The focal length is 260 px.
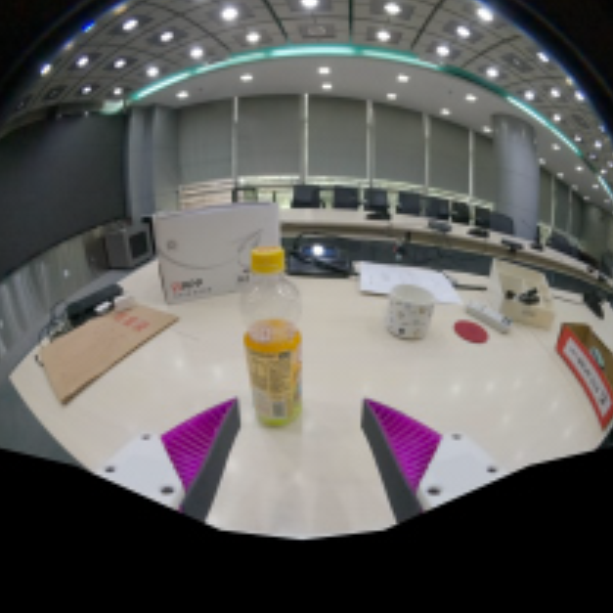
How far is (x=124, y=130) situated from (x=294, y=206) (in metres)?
3.67

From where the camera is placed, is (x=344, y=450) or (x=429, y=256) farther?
(x=429, y=256)

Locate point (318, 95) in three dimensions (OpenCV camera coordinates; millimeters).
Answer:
(261, -4299, 3859)

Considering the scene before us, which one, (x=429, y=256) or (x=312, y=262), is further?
(x=429, y=256)

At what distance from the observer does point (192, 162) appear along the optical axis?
14.219 ft

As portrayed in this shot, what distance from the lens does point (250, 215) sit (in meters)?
0.58

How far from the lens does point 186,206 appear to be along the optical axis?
4.77 m

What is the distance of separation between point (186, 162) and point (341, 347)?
5.58 meters

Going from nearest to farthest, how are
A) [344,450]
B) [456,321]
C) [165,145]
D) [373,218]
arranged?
1. [344,450]
2. [456,321]
3. [373,218]
4. [165,145]

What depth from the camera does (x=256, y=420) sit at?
30.3 cm

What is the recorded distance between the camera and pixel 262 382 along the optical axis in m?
0.26

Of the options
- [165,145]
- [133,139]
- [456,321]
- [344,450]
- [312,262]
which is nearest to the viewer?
[344,450]

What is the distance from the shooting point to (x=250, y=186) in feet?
15.33

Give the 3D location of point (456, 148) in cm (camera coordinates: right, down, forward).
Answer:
(356.6, -375.2, 437.8)

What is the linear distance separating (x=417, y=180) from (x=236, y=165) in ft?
12.86

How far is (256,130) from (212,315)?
5.14m

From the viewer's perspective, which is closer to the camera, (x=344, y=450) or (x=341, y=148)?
(x=344, y=450)

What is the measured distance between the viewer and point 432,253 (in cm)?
192.7

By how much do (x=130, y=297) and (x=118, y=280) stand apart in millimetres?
3217

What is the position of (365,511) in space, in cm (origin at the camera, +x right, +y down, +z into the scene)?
(6.0, 20.6, 18.8)

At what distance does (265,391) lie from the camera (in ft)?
0.87

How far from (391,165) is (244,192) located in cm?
313.5

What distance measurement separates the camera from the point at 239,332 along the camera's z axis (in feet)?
1.60
